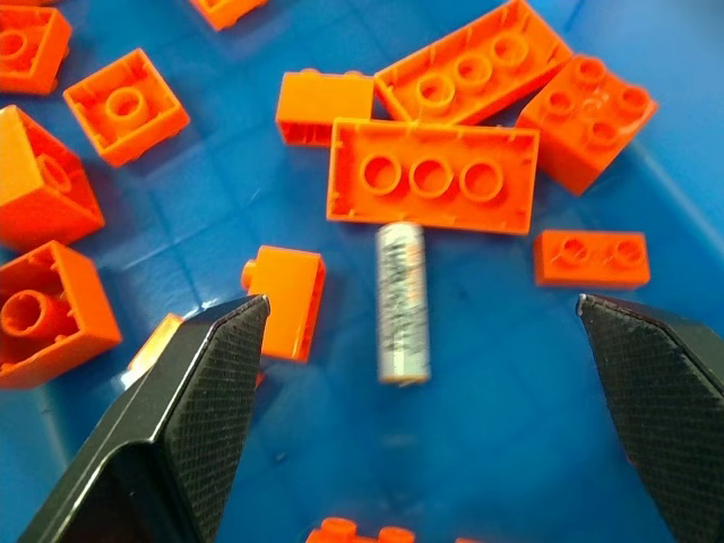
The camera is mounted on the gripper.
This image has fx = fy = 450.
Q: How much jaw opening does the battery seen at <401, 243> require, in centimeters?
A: 1.3cm
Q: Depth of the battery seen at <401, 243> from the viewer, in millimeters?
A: 129mm
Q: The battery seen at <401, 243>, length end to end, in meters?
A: 0.046m
